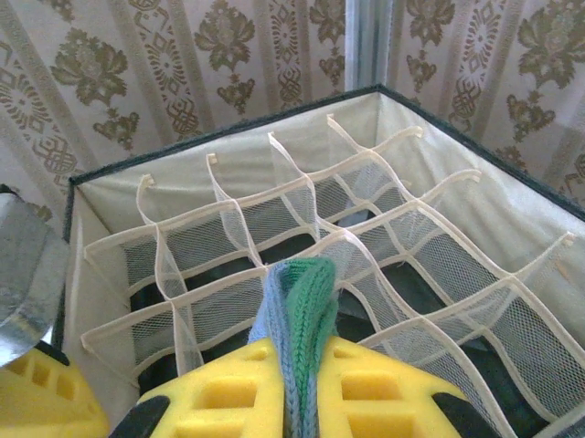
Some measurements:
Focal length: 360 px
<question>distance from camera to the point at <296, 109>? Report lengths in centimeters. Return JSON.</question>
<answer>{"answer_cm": 36.3}</answer>
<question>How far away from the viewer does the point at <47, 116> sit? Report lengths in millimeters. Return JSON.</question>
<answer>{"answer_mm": 352}</answer>
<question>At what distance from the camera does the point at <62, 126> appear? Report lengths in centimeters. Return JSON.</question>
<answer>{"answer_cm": 36.5}</answer>
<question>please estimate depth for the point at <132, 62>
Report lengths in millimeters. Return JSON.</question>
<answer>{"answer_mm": 361}</answer>
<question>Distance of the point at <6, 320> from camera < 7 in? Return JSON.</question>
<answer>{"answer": true}</answer>
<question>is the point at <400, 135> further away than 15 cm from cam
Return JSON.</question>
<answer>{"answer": true}</answer>
